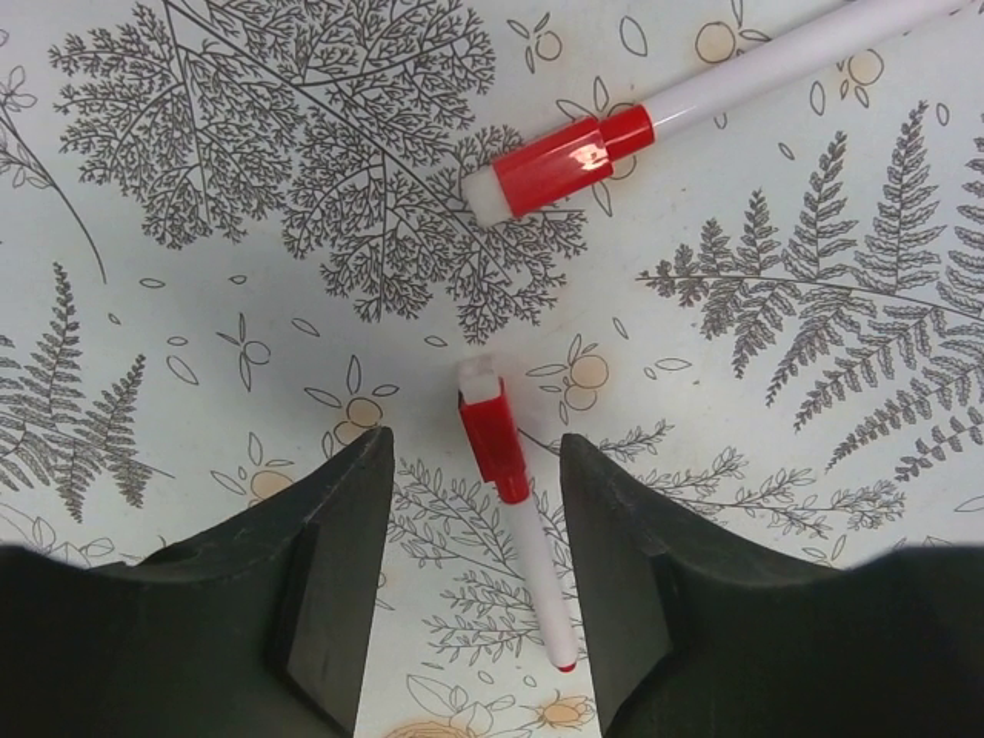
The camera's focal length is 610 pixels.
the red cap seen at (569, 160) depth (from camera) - 0.126 m
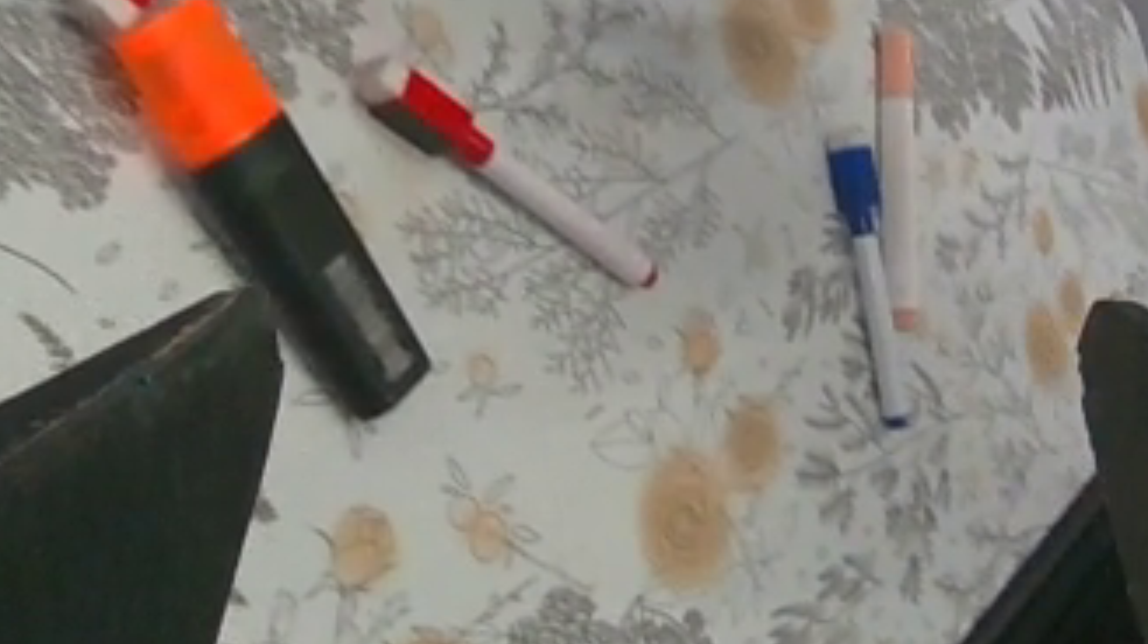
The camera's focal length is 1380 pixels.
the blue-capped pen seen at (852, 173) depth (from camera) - 0.503 m
